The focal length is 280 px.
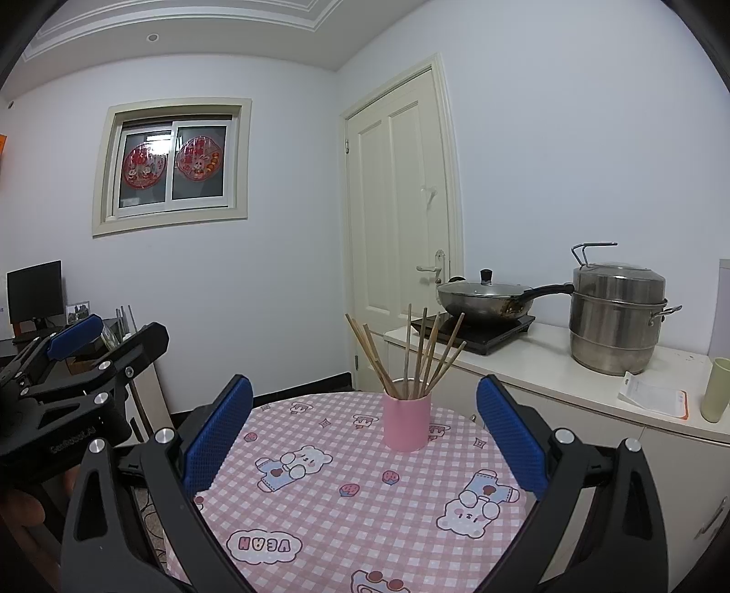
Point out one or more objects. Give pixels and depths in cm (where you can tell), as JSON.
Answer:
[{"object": "green cup", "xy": [716, 390]}, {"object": "white counter", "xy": [570, 379], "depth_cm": 46.4}, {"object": "steel steamer pot", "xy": [616, 315]}, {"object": "white door", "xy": [402, 219], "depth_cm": 145.8}, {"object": "lidded wok", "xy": [488, 297], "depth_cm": 69.9}, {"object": "monitor", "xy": [34, 290]}]

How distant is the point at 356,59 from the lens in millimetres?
1535

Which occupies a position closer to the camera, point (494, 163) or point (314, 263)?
point (494, 163)

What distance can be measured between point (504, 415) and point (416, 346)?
0.698 meters

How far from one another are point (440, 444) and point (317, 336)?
158.0 centimetres

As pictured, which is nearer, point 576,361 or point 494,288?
point 576,361

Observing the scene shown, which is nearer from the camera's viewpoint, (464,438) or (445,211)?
(464,438)

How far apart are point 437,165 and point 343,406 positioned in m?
1.121

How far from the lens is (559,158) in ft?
2.373

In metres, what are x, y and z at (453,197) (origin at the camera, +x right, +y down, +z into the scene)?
(0.396, -0.442, 1.148)

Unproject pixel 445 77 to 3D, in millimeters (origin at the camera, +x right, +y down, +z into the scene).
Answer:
(401, -1068, 1020)

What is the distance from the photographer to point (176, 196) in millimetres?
1394

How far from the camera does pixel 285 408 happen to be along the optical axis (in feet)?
1.897

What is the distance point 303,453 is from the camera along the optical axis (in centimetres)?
42.9

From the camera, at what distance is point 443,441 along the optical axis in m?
0.442

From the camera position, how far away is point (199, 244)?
1452 mm

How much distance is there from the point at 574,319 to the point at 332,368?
1735 mm

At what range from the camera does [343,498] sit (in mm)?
324
